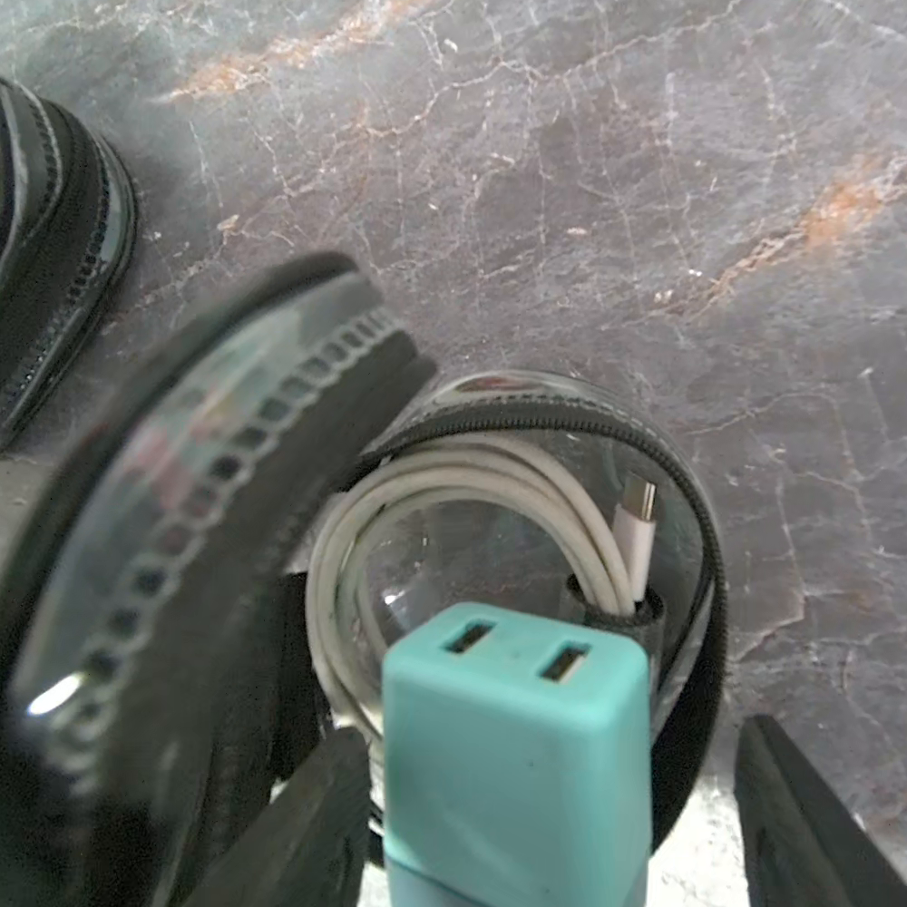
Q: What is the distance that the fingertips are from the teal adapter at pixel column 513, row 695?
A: Around 1.0in to the teal adapter at pixel column 513, row 695.
